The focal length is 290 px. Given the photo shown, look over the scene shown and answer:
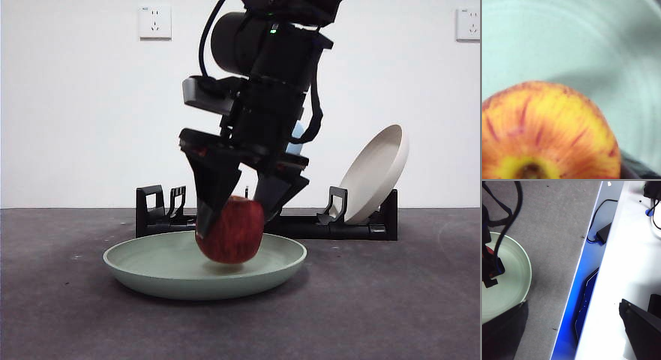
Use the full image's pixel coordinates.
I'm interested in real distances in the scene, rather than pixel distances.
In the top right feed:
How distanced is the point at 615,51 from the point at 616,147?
0.081 m

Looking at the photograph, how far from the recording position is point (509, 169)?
0.302 ft

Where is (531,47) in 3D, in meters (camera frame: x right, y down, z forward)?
(-0.024, -0.026, 0.173)

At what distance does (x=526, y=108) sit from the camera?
9.4 cm

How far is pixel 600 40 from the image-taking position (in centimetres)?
17.3

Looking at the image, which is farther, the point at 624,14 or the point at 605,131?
the point at 624,14

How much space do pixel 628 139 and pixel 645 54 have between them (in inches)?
1.95

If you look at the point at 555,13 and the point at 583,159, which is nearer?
the point at 583,159

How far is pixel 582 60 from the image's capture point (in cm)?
17.3

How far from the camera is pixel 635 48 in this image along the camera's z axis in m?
0.171

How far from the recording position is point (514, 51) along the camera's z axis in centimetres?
17.2

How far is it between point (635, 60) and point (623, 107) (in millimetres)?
28

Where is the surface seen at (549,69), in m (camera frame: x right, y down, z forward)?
(-0.013, -0.012, 0.173)

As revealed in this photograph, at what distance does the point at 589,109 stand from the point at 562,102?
0.011m

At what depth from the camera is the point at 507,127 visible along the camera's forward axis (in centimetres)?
9.2

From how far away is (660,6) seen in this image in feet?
0.577

